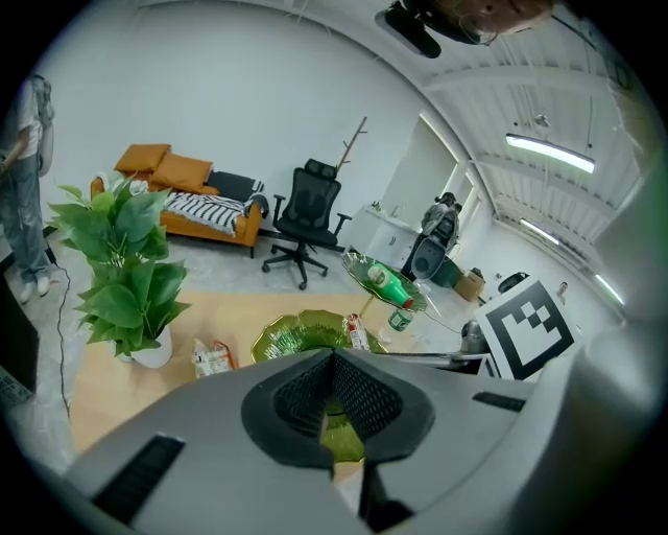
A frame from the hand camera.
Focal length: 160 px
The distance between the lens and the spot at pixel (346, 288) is 1.62 m.
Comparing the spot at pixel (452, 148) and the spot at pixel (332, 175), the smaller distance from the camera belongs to the spot at pixel (332, 175).
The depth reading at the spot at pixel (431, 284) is 3.03 m.
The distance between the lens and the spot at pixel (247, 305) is 0.42 m.
